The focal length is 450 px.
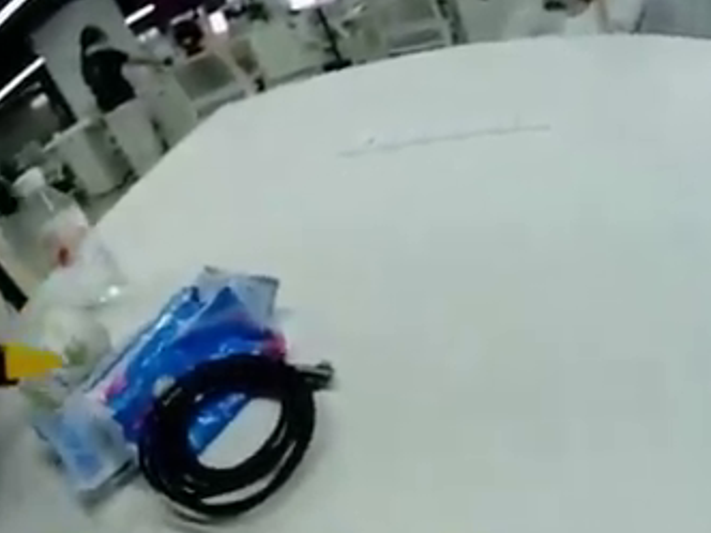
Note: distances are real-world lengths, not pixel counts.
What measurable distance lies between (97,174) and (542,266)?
4179mm

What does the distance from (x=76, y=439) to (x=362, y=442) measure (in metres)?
0.21

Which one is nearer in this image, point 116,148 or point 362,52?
point 362,52

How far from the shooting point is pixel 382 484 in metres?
0.21

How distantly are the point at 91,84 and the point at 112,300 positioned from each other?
330.2 cm

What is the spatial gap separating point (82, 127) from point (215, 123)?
319.0cm

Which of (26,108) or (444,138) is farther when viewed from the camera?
(26,108)

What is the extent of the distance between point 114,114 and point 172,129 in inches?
19.44

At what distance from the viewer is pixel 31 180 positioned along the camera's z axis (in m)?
0.39

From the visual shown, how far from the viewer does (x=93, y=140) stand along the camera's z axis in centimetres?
344.9

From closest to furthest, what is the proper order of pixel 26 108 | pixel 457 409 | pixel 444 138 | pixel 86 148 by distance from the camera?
pixel 457 409 < pixel 444 138 < pixel 86 148 < pixel 26 108

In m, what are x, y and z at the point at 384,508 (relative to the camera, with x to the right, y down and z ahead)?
(0.019, 0.118, 0.203)

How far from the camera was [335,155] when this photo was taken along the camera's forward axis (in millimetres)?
601

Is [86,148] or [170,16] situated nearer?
[170,16]

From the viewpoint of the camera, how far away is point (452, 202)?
0.42 m

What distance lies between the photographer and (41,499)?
9.80 inches

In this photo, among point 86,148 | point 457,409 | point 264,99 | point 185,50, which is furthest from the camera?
point 86,148

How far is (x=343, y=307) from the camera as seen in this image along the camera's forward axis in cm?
34.0

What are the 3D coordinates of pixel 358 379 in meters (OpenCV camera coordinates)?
(0.003, 0.070, 0.278)

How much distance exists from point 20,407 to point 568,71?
0.92 m

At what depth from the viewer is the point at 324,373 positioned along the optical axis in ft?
0.90

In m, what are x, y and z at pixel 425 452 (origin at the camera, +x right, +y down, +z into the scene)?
(0.040, 0.096, 0.224)

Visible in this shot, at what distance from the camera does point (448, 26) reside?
9.244 feet
